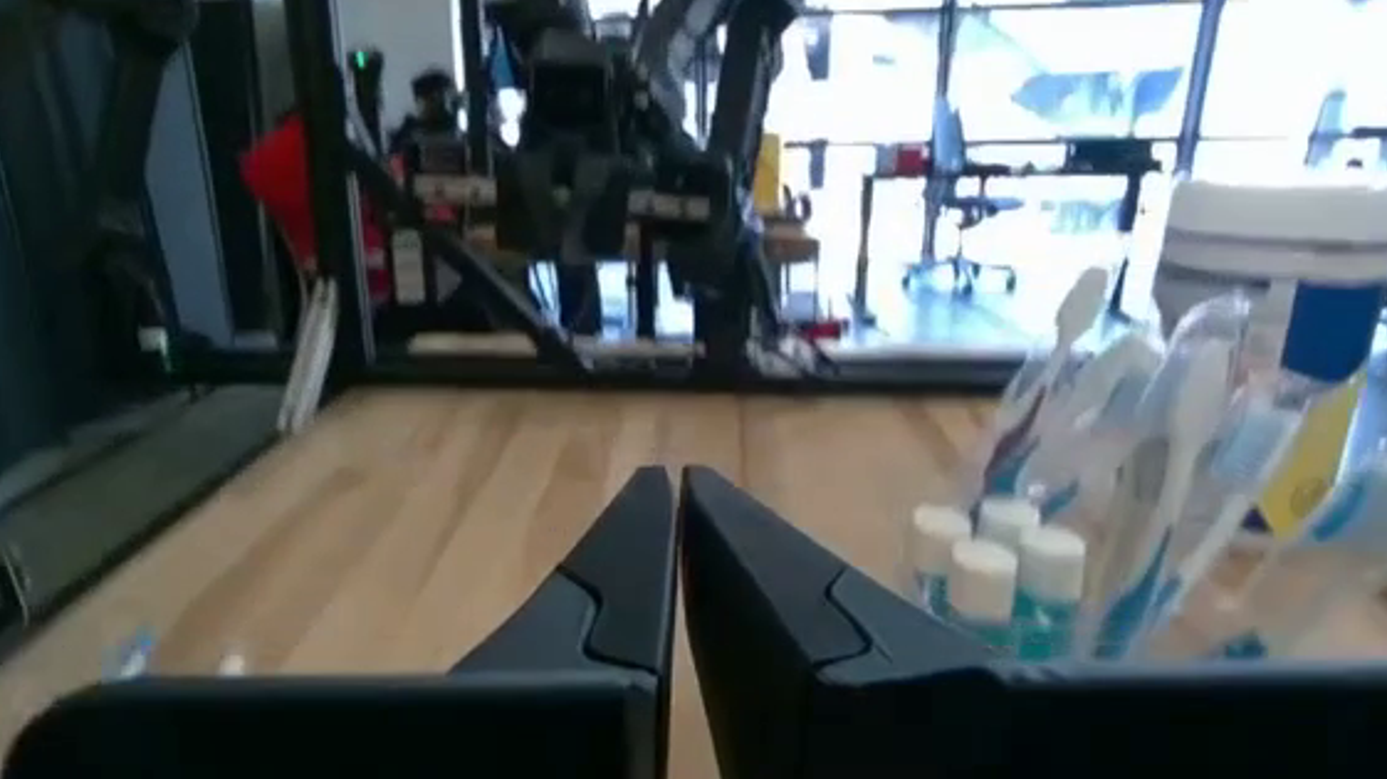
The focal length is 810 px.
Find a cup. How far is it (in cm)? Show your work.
Position in the image: (1064, 550)
Opposite edges: (1020, 592), (1082, 596)
Apparent size = sqrt((1082 - 1020)^2 + (596 - 592)^2) = 62 px
Actual size ≈ 2.1 cm
Distance from the camera = focal length * actual size / apparent size = 810 * 2.1 / 62 = 27.4 cm
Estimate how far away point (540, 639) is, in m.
0.062
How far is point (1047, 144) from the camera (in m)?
3.599
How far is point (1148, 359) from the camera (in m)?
0.275
